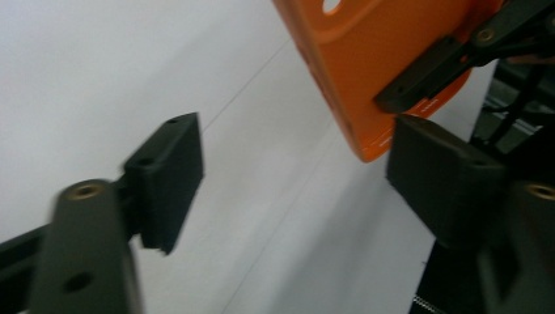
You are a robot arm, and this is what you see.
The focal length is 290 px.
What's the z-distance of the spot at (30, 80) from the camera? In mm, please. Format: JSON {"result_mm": 223}
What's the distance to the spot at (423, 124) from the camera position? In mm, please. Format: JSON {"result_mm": 98}
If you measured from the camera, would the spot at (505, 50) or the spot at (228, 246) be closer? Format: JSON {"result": "spot at (505, 50)"}
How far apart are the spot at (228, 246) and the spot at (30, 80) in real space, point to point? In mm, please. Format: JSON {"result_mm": 205}
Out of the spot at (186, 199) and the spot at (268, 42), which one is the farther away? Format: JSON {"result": "spot at (268, 42)"}
